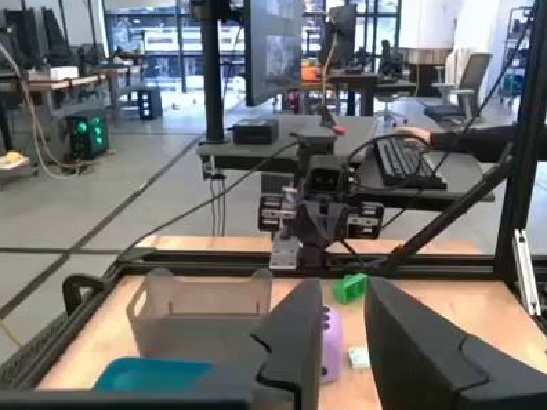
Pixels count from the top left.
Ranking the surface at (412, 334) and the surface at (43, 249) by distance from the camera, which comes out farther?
The surface at (43, 249).
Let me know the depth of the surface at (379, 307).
About 0.09 m.
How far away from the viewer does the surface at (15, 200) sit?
About 3.69 m.
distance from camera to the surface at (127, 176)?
About 4.25 m.
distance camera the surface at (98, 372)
About 0.61 m.
